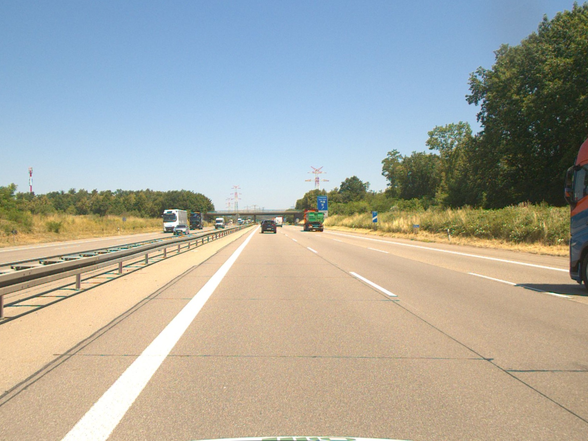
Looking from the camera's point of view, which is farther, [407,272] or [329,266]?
[329,266]

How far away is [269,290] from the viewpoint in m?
13.0

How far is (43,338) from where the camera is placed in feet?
25.2

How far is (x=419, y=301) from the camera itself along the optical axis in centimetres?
1167

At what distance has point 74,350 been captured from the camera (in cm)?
691

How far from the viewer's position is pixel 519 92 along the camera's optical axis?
2104 inches

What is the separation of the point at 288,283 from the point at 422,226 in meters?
46.9

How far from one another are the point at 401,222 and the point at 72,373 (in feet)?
211

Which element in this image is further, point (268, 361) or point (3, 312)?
point (3, 312)

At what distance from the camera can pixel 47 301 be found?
11.3 meters

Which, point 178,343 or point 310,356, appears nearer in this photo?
point 310,356

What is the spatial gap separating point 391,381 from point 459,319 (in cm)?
413

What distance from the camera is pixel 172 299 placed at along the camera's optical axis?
37.8 ft

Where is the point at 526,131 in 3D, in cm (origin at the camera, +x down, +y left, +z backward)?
(-820, -2241, -5773)

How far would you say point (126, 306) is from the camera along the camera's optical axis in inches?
416

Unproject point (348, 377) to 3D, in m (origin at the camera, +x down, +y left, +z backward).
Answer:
(1.47, -0.54, -5.89)

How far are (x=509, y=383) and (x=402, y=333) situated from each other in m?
2.63

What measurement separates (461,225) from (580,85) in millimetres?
14015

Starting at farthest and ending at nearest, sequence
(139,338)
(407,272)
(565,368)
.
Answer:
(407,272)
(139,338)
(565,368)

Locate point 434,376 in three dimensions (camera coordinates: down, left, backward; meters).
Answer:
(1.48, -1.40, -5.98)

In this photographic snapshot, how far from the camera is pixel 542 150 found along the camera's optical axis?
2448 inches

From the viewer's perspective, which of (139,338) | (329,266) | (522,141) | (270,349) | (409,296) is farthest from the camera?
(522,141)

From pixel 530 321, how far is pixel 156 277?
32.7 feet
